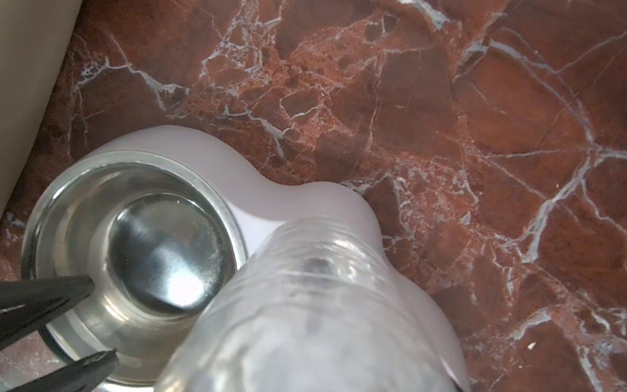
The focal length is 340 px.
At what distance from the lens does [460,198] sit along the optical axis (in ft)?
0.76

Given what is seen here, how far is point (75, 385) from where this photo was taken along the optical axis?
6.54 inches

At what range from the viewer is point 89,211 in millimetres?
216

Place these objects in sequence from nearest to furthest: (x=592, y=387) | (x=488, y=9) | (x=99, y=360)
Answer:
(x=99, y=360), (x=488, y=9), (x=592, y=387)

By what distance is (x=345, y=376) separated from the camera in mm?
86

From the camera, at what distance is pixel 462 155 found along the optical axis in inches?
9.04

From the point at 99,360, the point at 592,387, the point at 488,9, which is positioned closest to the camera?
the point at 99,360

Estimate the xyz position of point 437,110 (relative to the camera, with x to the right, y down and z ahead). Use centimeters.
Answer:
(8.3, -5.3, 22.8)

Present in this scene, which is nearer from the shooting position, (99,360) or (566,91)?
(99,360)

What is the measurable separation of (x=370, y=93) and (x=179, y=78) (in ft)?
0.43

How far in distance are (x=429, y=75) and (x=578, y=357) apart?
8.20 inches

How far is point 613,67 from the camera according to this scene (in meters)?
0.22

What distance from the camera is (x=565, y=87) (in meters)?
0.22

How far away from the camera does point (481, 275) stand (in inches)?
9.34

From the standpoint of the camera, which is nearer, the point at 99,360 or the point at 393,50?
the point at 99,360

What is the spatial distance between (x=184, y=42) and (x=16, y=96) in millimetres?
104

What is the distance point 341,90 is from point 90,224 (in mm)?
181

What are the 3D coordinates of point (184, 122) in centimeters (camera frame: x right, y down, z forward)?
(-8.9, -4.8, 23.9)

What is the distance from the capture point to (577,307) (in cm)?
23.5

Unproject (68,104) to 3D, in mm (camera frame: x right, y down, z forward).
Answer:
(-173, -60, 243)

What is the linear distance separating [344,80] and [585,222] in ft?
0.60

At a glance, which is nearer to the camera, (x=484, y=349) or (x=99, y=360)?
(x=99, y=360)
